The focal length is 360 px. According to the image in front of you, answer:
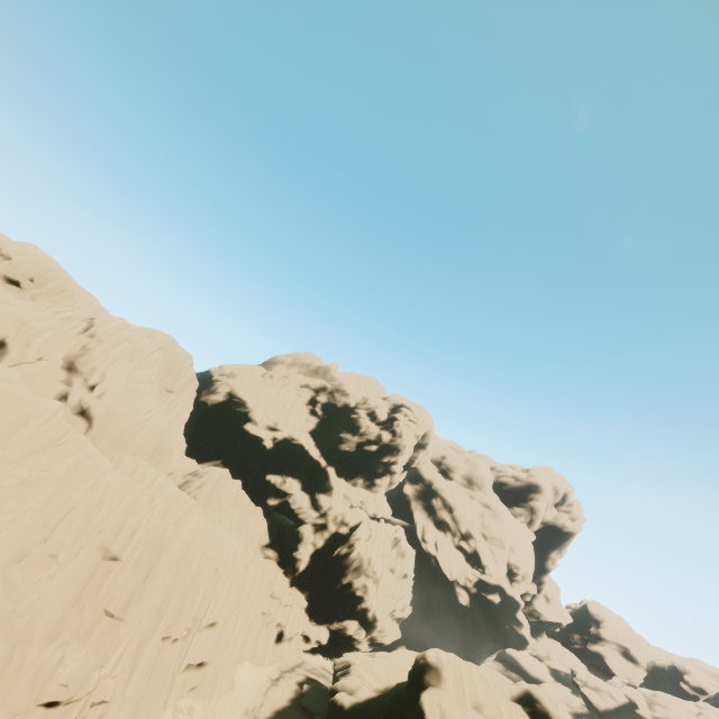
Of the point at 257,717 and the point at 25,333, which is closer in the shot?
the point at 257,717

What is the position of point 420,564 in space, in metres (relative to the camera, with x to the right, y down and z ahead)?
(10.35, 34.65, 60.75)

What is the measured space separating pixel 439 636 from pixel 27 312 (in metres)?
67.8

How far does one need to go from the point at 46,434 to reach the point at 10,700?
12.9 meters

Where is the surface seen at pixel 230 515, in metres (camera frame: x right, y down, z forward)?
(-14.48, 17.52, 40.47)

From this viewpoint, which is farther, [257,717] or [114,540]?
[257,717]

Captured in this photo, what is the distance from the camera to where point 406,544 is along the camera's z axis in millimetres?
57312

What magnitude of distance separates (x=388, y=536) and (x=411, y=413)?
2002 cm

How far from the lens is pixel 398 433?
5931cm

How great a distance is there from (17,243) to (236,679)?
2113 inches

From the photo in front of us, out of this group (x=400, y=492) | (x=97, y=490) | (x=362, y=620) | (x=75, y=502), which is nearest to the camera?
(x=75, y=502)

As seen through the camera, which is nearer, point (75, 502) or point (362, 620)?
point (75, 502)

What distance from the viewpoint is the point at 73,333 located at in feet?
120

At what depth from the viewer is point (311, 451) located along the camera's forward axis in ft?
180

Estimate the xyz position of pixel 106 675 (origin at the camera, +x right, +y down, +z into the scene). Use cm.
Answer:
(-1256, 1568, 1783)

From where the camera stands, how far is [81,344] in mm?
36094

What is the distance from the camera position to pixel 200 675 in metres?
27.5

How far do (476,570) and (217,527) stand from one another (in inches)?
1835

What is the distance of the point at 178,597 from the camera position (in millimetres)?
25062

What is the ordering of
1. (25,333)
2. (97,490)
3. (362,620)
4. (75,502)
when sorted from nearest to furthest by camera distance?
(75,502), (97,490), (25,333), (362,620)

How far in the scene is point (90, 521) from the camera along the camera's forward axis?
21156 millimetres

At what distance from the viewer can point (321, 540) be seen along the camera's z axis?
158ft

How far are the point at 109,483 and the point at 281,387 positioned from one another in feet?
135
